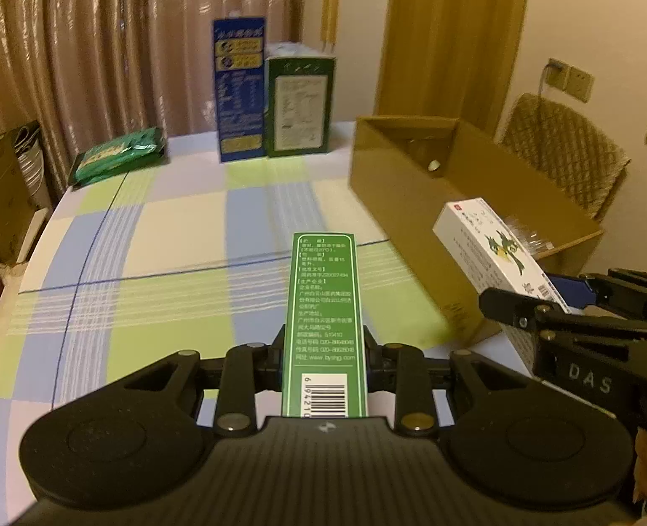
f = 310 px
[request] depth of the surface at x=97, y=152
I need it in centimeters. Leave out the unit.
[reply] 51.3
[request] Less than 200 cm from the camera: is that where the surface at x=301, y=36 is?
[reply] Yes.
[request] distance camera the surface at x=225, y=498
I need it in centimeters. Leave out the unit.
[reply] 4.0
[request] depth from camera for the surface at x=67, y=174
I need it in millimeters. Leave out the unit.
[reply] 1175
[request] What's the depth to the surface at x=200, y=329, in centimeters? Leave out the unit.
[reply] 31.5
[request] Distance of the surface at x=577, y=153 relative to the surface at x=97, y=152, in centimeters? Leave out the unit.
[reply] 117.4
